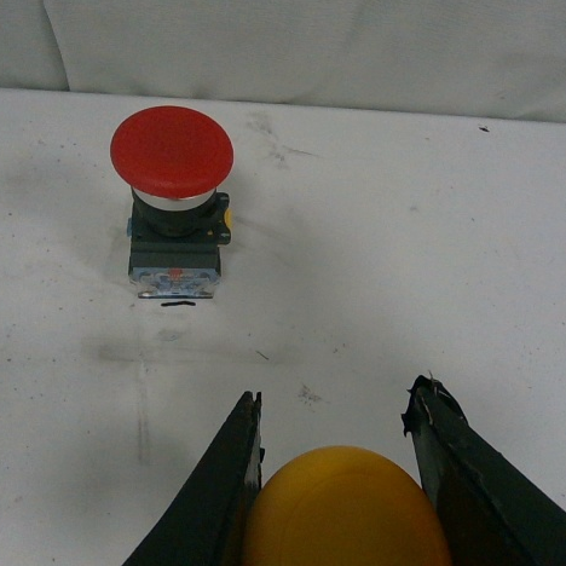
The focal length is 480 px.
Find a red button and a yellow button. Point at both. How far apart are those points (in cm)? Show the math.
Red button: pixel (171, 151), depth ≈ 15.1 cm
Yellow button: pixel (340, 512), depth ≈ 7.7 cm
Offset in the image plane ≈ 9.1 cm
Depth offset = 15.1 − 7.7 = 7.4 cm
Straight-line distance = √(offset in the image plane² + depth offset²) = √(9.1² + 7.4²) = 11.7 cm
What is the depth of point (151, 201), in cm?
15.5
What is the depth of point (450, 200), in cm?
26.6
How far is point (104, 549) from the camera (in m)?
0.16
